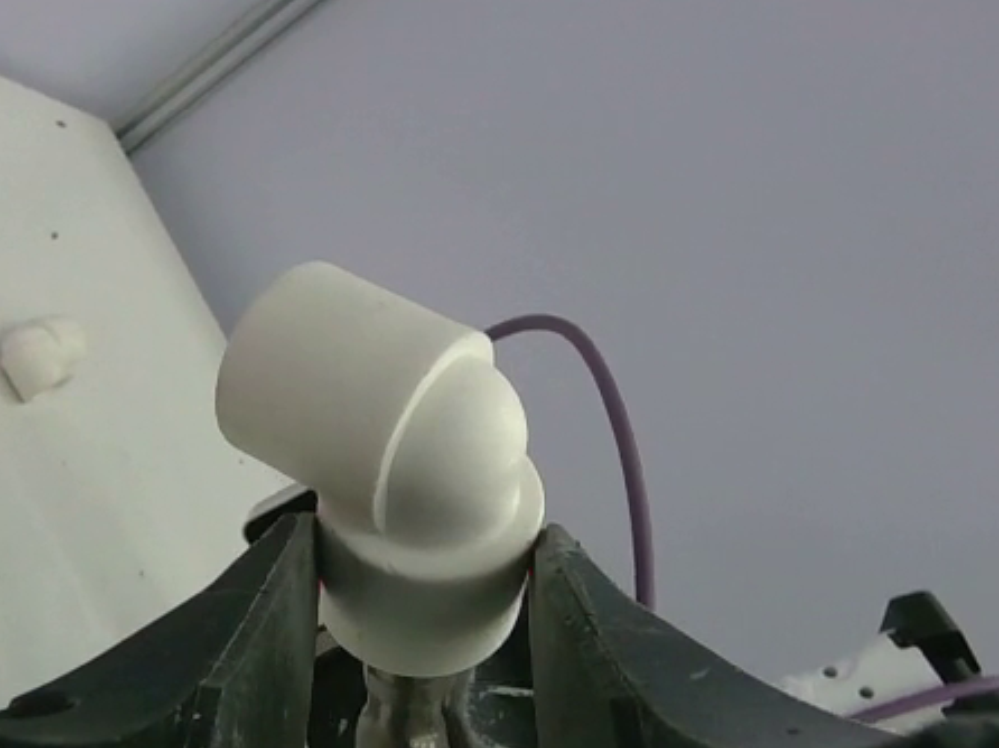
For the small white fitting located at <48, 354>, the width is 5.8 cm.
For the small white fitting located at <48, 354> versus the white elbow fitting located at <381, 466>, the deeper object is the small white fitting.
